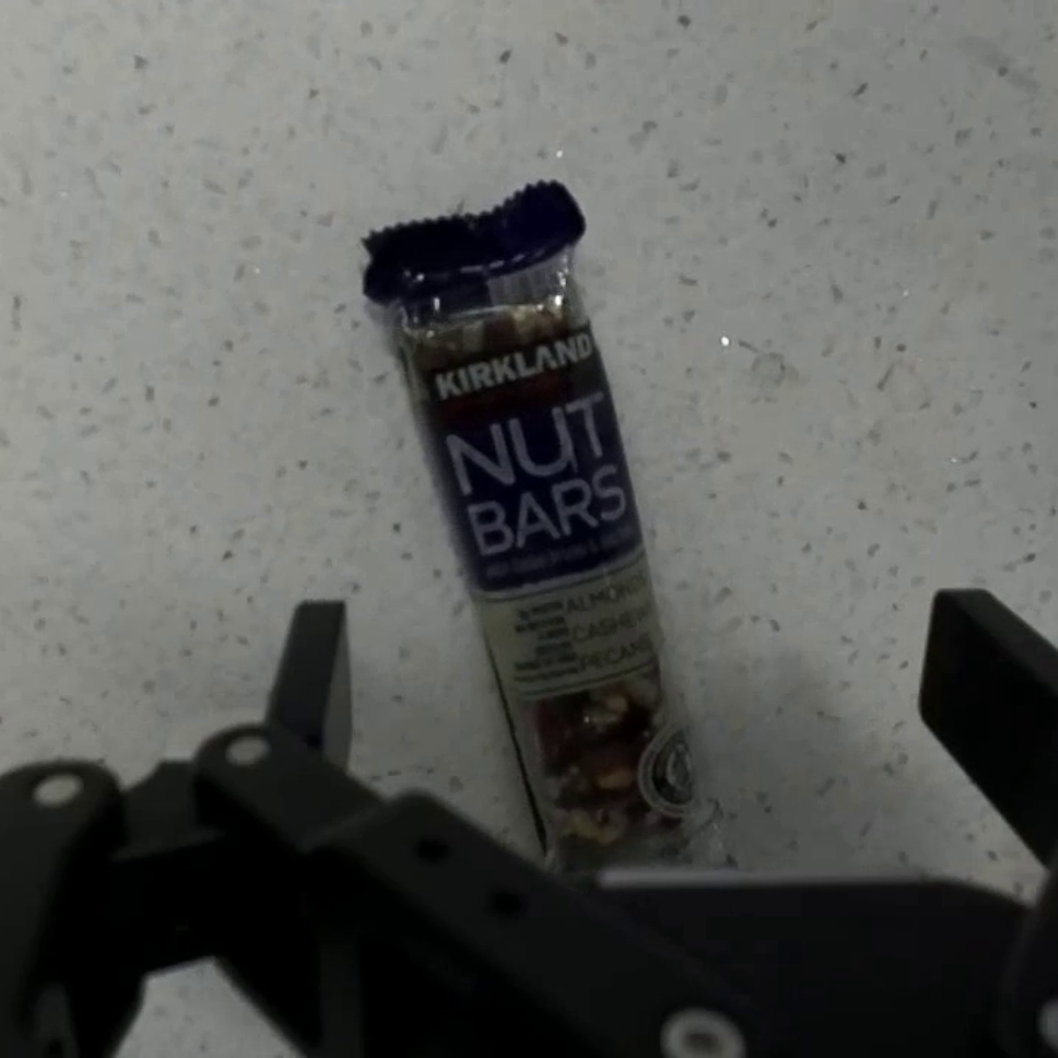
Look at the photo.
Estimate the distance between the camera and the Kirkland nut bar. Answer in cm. Around 19.9 centimeters.
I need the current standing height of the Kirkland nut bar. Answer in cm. Around 2.0 centimeters.
